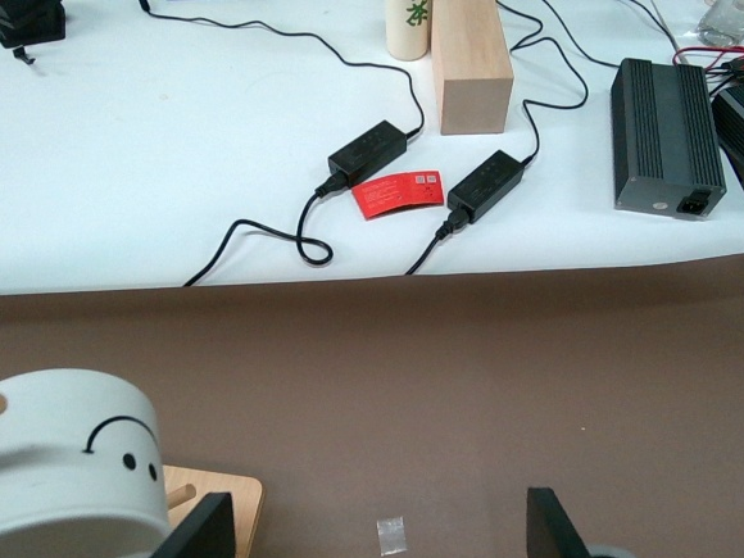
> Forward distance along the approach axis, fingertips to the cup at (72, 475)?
3.6 cm.
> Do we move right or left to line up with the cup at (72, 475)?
Left.
